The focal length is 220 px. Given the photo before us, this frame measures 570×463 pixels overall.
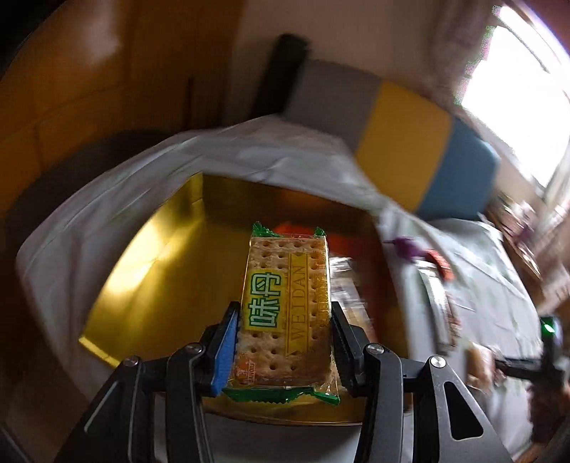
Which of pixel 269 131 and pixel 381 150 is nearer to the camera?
pixel 269 131

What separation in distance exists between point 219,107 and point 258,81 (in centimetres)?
29.5

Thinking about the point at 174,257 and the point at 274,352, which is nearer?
the point at 274,352

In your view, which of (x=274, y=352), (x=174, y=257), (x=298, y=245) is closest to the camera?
(x=274, y=352)

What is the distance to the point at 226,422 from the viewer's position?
0.13 m

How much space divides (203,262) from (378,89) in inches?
39.00

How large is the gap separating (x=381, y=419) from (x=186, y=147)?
0.56 metres

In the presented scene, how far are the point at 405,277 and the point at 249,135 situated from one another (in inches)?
21.65

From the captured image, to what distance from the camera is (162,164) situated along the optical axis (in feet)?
1.26

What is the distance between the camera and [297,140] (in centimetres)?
63.8

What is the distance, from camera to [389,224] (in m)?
0.38

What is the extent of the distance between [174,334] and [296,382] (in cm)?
14.8

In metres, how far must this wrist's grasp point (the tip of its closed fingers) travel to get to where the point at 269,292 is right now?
0.02

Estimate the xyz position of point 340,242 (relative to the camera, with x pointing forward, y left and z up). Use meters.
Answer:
(0.302, -0.080, 0.008)

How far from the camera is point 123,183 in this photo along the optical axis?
12.48 inches

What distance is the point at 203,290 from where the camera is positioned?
0.726ft

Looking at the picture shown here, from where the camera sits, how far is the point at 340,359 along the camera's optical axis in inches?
3.24

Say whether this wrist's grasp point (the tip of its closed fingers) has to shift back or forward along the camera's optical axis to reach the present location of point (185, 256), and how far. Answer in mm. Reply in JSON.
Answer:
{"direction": "forward", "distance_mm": 115}

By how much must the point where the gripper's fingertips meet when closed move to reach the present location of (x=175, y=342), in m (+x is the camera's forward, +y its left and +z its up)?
(0.045, 0.102, -0.054)

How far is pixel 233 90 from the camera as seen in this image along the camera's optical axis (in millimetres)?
1099

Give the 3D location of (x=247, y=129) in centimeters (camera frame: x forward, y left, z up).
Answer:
(63.6, 11.7, 39.1)

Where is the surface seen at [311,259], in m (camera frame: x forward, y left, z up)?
(0.125, -0.016, -0.006)

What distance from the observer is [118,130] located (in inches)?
22.10

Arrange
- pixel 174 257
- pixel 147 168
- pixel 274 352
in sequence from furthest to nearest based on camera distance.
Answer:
pixel 147 168 > pixel 174 257 > pixel 274 352

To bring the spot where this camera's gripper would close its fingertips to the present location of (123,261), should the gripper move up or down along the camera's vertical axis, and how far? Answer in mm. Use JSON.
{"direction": "up", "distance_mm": 22}

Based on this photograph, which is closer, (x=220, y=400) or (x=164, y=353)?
(x=220, y=400)

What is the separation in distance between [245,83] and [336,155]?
0.96 m
